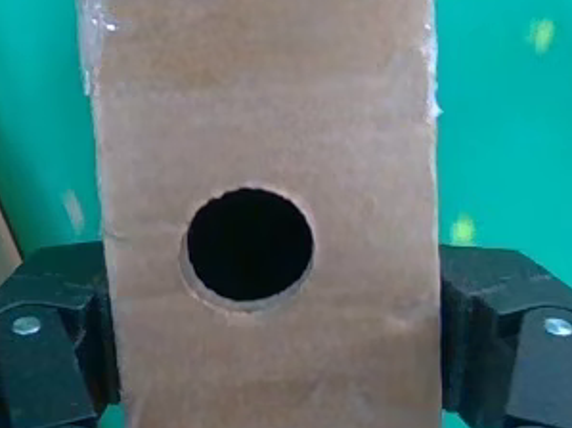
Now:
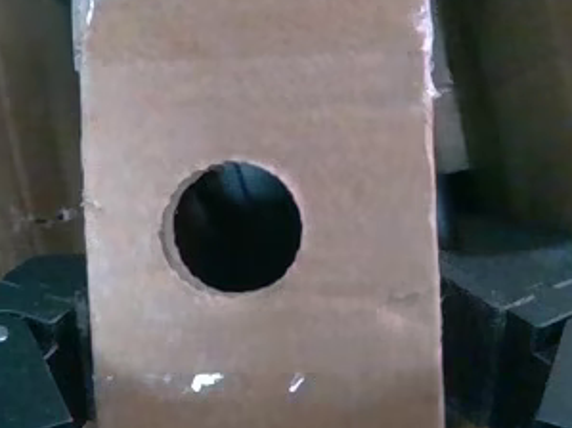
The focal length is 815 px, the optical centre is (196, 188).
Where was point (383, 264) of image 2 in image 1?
moved
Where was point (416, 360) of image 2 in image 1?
moved
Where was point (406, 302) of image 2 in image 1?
moved
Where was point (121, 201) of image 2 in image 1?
moved
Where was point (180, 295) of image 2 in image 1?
moved
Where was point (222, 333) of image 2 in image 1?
moved
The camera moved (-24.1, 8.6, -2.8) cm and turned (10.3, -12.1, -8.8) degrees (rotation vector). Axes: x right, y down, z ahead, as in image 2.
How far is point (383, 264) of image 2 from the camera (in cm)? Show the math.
Same point in image 1: it moved, so can't triangulate
Depth ≈ 12.0 cm
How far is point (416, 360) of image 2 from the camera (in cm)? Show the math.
Same point in image 1: it moved, so can't triangulate
Depth ≈ 12.1 cm
